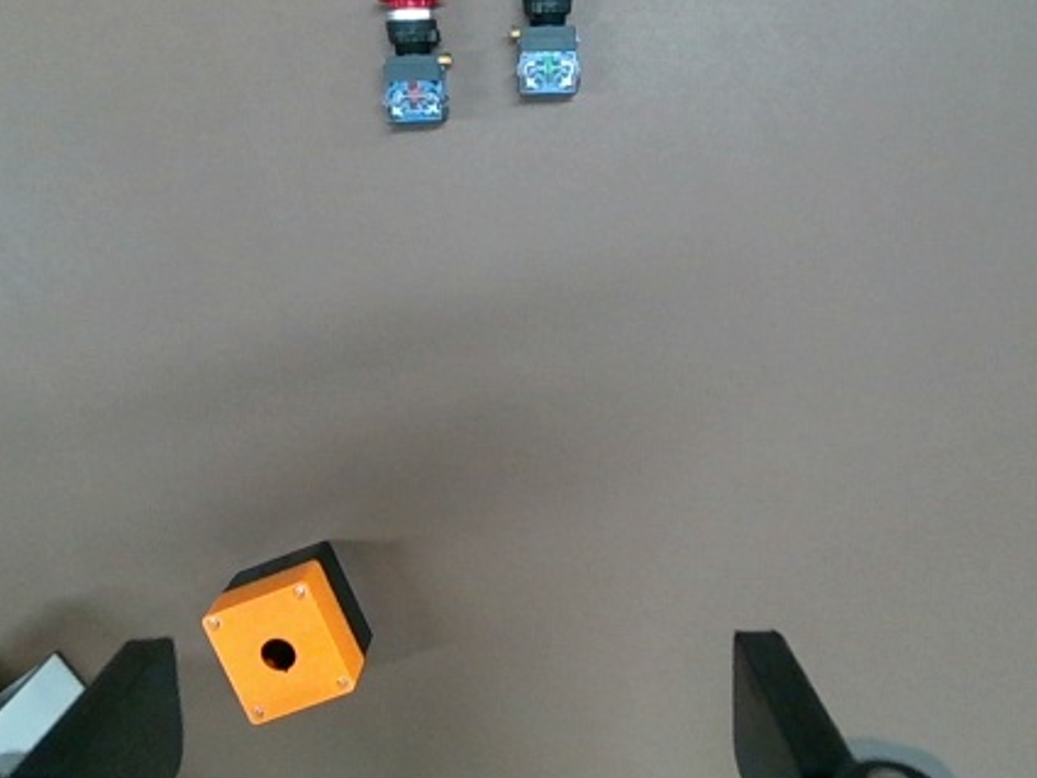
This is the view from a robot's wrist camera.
Edge to edge, how wide is the orange box at (286, 628)? No need to be exact. Write numbers in words. Answer: three inches
